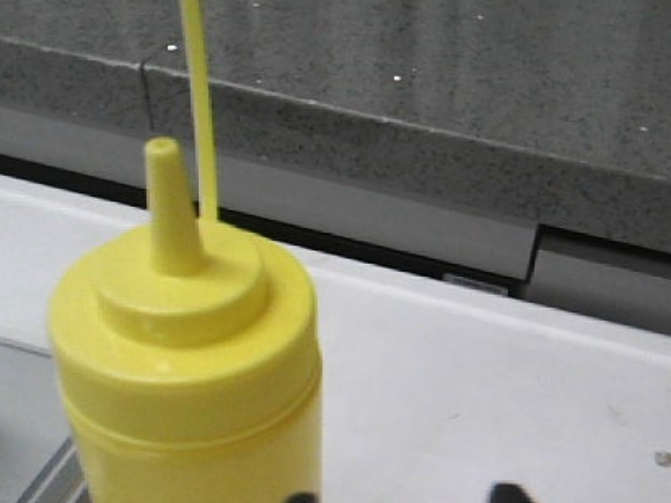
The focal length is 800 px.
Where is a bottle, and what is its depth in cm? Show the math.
Pixel: (184, 321)
Opposite edges: (68, 414), (316, 344)
Size in the image = √((316 − 68)² + (414 − 344)²) = 258 px
Actual size ≈ 5.6 cm
Depth = focal length × actual size ÷ size in the image = 800 × 5.6 ÷ 258 = 17.4 cm
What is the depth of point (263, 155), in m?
0.444
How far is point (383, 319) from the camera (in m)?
0.436
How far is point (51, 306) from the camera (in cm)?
17.9
